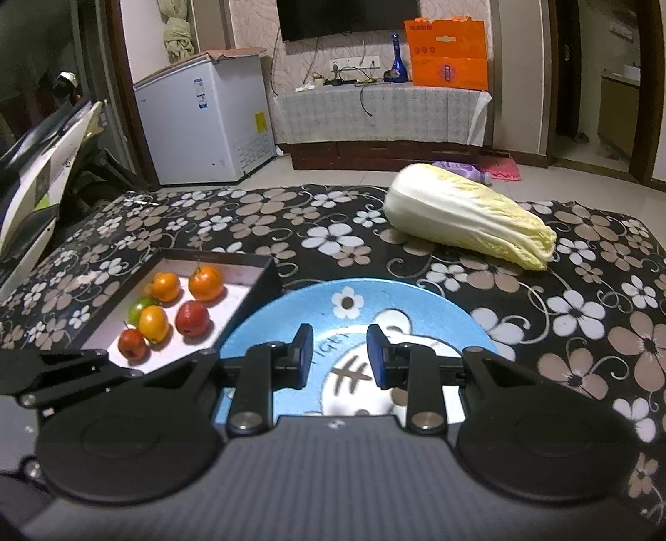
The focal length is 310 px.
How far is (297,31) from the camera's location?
5.550ft

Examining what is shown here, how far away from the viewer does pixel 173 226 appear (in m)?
0.488

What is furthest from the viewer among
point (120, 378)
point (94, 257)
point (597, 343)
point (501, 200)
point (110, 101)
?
point (110, 101)

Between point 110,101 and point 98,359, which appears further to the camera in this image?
point 110,101

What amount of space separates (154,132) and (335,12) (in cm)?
151.5

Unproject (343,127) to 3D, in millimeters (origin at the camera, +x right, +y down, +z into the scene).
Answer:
(31, -741, 1676)

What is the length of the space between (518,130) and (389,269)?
75.86 inches

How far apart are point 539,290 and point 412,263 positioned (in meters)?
0.144

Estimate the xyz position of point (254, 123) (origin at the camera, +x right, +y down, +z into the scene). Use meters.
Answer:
(-0.580, -0.916, 1.954)

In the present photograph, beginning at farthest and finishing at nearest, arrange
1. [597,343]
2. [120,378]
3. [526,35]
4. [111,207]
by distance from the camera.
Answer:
1. [526,35]
2. [111,207]
3. [597,343]
4. [120,378]

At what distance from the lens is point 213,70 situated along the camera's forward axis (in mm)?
1459

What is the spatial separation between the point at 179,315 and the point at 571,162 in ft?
8.155

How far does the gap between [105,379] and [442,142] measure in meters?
1.720

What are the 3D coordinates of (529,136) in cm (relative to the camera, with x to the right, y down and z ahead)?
(125.8, -78.6, 164.7)

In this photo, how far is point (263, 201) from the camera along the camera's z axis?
1.691 ft

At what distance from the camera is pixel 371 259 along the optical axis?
349 millimetres

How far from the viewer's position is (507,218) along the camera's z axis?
0.287m

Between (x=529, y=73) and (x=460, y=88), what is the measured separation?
61.5cm

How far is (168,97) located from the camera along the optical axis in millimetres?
1625

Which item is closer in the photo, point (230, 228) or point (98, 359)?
point (98, 359)

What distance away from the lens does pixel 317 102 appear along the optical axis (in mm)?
1624

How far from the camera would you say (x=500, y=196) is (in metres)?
0.303

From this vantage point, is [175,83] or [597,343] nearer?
[597,343]
